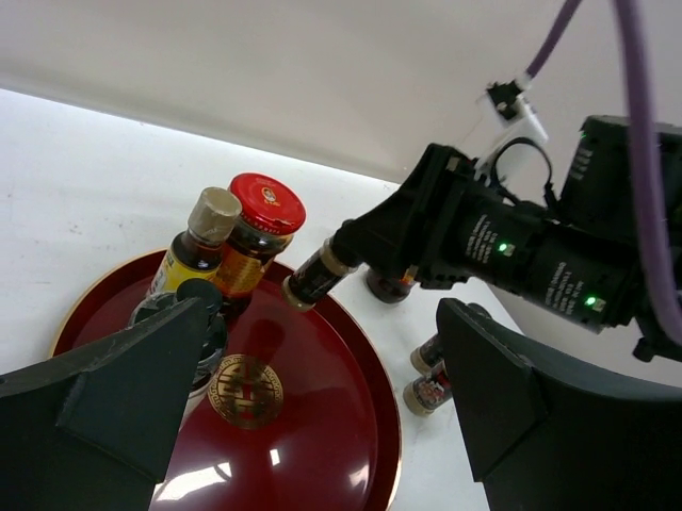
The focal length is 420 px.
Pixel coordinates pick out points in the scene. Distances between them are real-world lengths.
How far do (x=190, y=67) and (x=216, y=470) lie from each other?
0.50 metres

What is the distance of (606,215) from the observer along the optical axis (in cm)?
21.3

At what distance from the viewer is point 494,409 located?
97 millimetres

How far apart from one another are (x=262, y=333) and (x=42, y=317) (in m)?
0.18

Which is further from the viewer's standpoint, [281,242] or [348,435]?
[348,435]

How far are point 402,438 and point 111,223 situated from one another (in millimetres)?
365

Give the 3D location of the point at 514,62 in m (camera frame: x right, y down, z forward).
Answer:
(0.342, -0.376, 0.776)

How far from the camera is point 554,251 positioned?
0.800 ft

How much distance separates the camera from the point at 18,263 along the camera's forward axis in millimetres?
332

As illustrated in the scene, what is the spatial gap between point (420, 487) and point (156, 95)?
580 mm

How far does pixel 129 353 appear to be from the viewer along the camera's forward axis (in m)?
0.10

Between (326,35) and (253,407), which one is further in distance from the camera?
(326,35)

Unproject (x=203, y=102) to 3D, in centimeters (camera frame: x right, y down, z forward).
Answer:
(-19.0, -23.2, 60.2)

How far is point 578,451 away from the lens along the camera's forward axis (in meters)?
0.06

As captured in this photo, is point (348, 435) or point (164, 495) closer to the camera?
point (164, 495)

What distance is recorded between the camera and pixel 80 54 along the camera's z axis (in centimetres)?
49.4

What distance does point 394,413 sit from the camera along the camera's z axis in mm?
405

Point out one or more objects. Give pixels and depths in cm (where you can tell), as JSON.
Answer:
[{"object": "tray", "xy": [352, 425], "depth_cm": 39.7}, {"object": "black-capped bottle", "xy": [203, 290]}]
